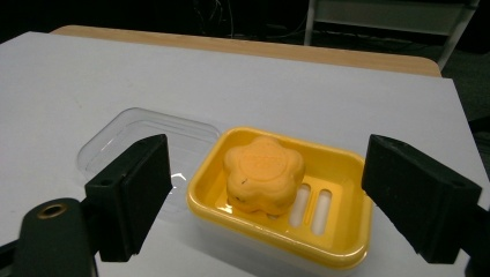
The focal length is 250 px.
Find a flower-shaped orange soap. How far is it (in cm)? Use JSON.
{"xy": [264, 173], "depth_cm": 18.1}
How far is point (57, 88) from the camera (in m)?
0.37
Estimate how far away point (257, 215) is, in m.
0.19
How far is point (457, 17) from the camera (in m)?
1.14
